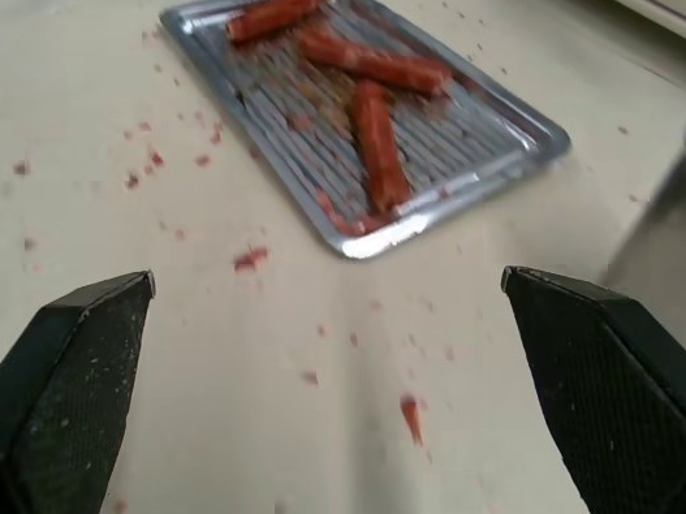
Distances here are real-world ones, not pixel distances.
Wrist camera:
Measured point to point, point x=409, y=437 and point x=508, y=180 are 0.139 m apart.
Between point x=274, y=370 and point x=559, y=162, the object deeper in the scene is point x=559, y=162.
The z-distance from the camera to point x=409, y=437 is 0.177 m.
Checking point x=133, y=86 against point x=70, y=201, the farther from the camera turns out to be point x=133, y=86.
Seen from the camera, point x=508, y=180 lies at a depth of 0.255 m.
